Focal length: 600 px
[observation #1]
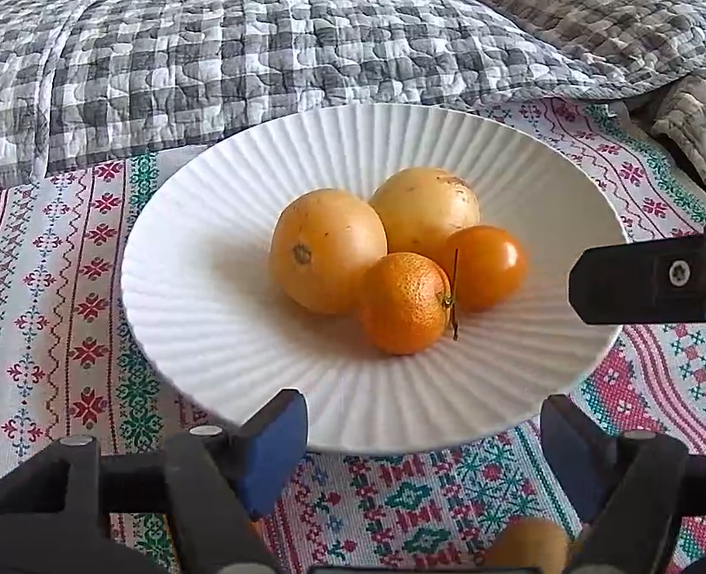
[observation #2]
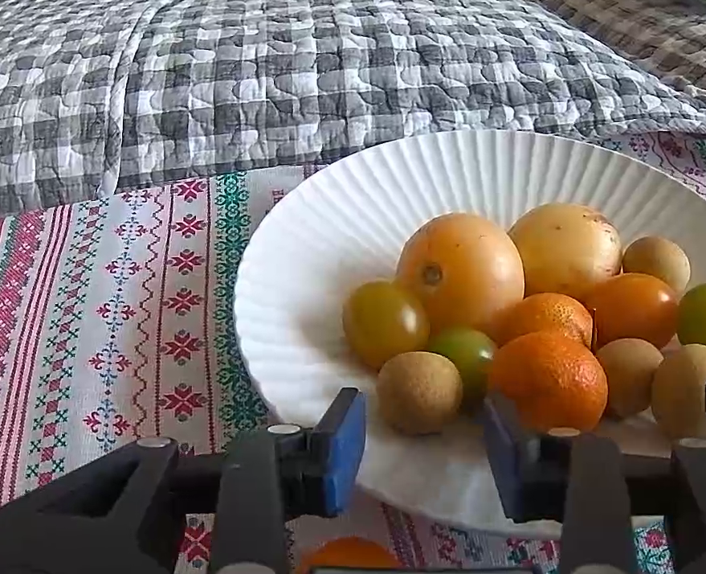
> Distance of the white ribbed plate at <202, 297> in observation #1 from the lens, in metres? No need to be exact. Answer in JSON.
{"value_m": 0.24}
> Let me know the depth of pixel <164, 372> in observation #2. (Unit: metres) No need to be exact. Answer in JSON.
{"value_m": 0.23}
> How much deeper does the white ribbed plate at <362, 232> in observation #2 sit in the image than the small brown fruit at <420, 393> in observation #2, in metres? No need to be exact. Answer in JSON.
{"value_m": 0.08}
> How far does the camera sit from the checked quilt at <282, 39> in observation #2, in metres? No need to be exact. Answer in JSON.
{"value_m": 0.35}
